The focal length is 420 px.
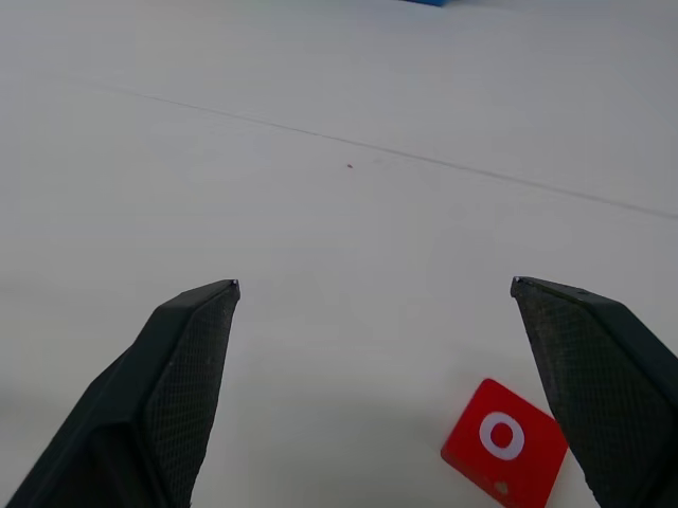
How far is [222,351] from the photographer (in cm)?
9.1

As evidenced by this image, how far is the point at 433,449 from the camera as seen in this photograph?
14.2 cm

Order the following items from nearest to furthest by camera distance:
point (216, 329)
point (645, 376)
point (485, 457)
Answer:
1. point (645, 376)
2. point (216, 329)
3. point (485, 457)

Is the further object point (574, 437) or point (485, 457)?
point (485, 457)

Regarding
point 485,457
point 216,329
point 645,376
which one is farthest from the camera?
point 485,457

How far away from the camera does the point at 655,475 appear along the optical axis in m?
0.060

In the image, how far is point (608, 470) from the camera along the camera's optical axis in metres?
0.069

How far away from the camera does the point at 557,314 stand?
85 mm

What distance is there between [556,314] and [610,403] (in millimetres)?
21

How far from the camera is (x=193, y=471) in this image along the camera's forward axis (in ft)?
0.236

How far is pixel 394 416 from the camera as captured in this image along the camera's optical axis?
14.4cm

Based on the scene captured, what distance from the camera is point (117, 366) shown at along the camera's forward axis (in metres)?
0.064

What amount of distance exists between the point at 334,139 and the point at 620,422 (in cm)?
22.5

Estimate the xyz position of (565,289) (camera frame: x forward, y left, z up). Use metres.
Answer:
(0.089, -0.049, -0.008)

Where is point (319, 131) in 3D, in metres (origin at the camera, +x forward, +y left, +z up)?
(0.267, 0.010, 0.078)

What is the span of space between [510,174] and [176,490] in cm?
24.2

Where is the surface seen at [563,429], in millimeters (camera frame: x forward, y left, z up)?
(83, -46, -35)

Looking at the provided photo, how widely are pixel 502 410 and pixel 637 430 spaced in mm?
93

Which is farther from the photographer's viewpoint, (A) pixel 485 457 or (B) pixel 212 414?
(A) pixel 485 457

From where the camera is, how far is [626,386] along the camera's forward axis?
0.215ft

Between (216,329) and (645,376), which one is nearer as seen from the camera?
(645,376)

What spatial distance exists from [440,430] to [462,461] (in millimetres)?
12
